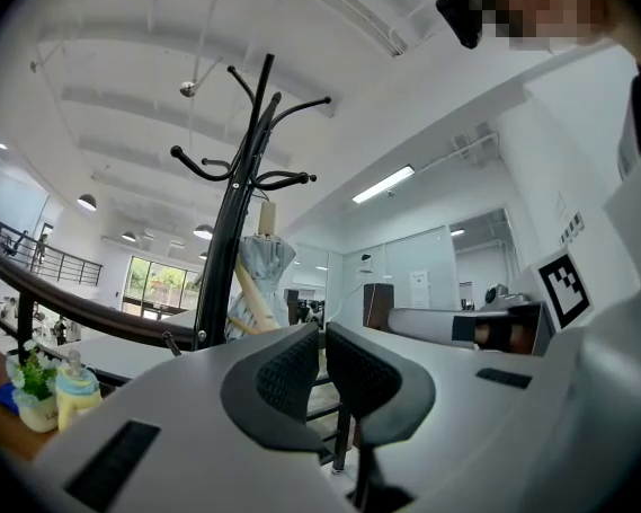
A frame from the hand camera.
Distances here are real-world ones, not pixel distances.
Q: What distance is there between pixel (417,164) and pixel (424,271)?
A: 172 cm
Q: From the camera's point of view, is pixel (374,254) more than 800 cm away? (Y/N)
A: N
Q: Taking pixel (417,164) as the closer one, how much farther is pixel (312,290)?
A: 173 cm
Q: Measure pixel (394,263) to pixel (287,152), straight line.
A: 289 cm
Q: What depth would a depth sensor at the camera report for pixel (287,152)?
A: 278 cm
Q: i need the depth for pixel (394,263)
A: 310 cm
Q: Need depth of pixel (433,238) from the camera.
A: 256 cm
